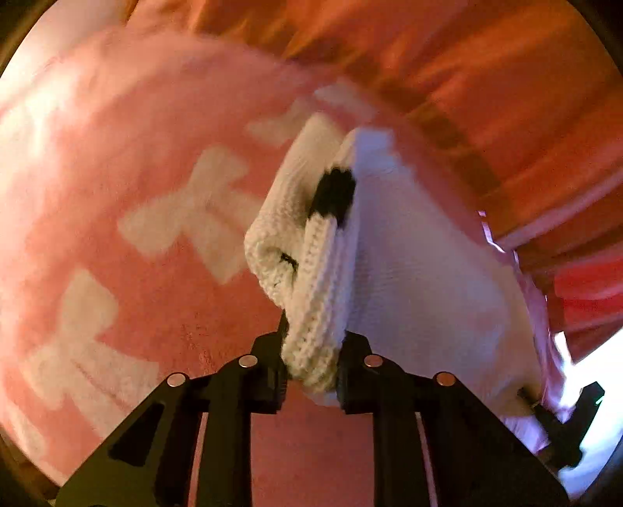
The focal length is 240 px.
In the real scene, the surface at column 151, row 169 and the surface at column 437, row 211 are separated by three hundred forty-three millimetres, point to point.
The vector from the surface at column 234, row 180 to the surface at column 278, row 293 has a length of one hundred eight millimetres.
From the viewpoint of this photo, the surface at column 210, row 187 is one hundred sixty-three millimetres away.
